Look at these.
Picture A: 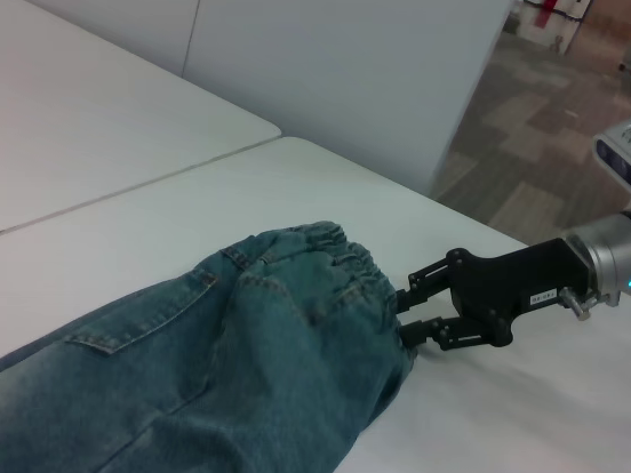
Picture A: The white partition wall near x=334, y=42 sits 90.0 cm from the camera.
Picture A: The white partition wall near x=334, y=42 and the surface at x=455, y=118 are 18.4 cm apart.
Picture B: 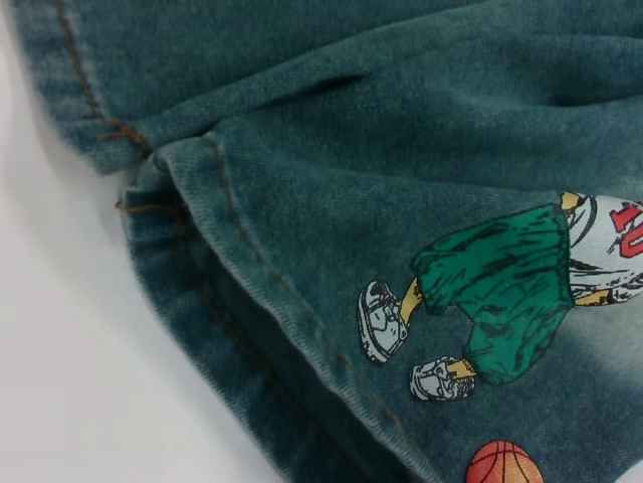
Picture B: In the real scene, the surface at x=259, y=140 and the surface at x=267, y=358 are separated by 6.7 cm, point to point.
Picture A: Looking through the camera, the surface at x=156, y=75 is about 95.5 cm away.
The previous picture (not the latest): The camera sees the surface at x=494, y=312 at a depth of 50.6 cm.
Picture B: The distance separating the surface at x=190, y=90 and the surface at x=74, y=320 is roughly 7.6 cm.
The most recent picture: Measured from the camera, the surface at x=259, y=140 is 18.9 cm away.
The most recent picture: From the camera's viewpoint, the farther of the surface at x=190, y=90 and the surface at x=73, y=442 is the surface at x=190, y=90.
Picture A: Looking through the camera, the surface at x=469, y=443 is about 48.3 cm away.
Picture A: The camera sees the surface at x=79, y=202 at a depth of 59.5 cm.
